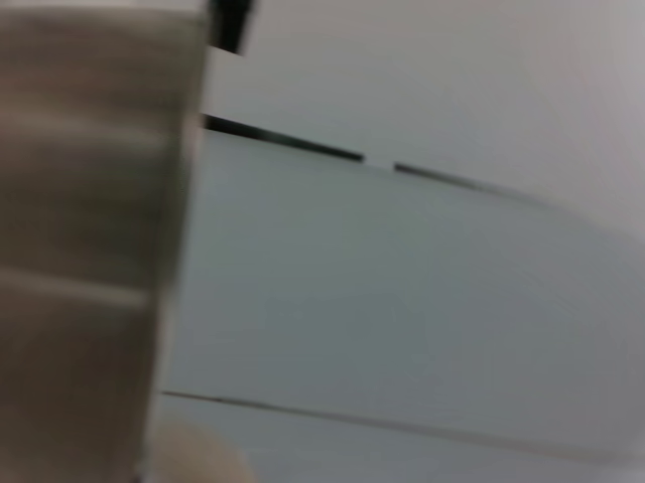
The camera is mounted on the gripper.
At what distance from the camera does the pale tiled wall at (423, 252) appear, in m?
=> 0.765m
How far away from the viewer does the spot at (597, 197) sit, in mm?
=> 896mm
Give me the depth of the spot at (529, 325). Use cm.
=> 72.5cm
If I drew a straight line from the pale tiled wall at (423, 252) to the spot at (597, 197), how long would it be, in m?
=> 0.311m
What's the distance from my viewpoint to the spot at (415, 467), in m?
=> 0.567m
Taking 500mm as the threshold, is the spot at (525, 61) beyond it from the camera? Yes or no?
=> yes
